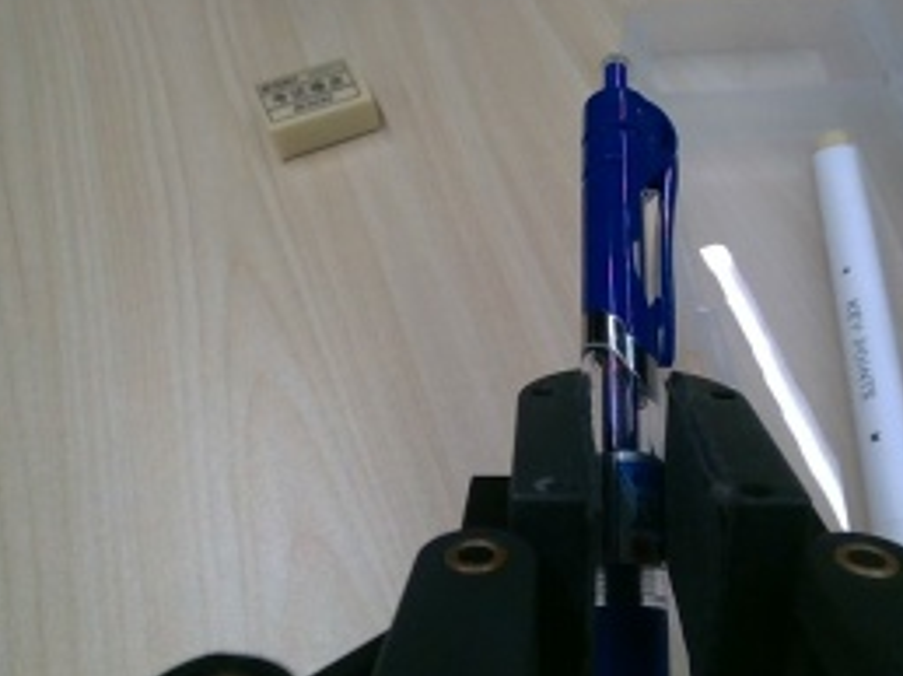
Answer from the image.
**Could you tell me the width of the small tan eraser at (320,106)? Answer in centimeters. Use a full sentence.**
The real width of the small tan eraser at (320,106) is roughly 3.0 cm.

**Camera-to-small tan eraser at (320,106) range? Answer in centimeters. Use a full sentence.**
In this image, the depth of the small tan eraser at (320,106) is roughly 22.2 cm.

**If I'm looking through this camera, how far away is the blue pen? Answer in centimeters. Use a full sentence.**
The blue pen has a depth from the camera of 10.4 cm.

